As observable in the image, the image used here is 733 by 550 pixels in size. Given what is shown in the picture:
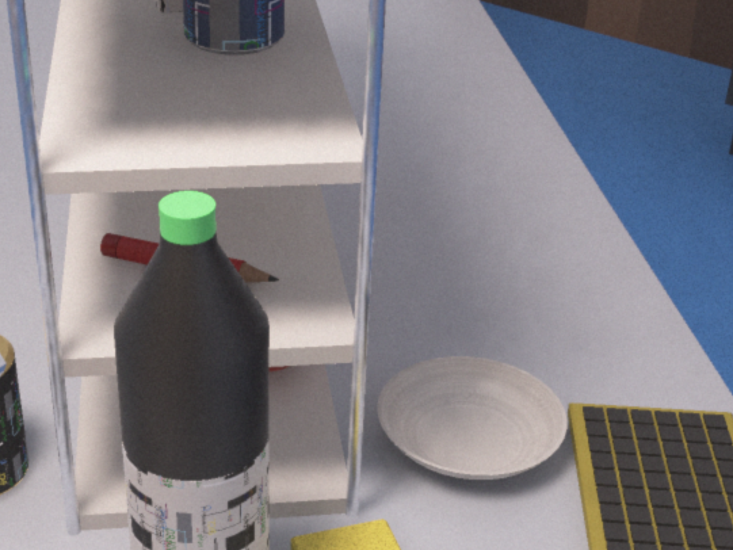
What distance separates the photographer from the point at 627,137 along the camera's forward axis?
113.52 inches

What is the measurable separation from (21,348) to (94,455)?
0.587 ft

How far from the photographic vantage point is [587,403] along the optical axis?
1045mm

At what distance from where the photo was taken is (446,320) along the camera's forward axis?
1138 millimetres

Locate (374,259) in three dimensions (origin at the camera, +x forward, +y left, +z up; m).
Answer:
(1.222, -0.008, 0.015)

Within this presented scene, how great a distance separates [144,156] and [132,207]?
0.23 metres

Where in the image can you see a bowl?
[472,417]

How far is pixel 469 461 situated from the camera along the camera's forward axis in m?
0.97

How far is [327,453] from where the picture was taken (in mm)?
953

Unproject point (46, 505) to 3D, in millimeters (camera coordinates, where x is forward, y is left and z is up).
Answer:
(911, 234, -169)

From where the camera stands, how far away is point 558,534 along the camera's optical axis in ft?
3.00

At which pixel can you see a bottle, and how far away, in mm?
[195,423], 691 mm

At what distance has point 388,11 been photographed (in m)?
1.79

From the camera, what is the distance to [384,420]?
38.14 inches

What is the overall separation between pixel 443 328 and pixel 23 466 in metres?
0.39
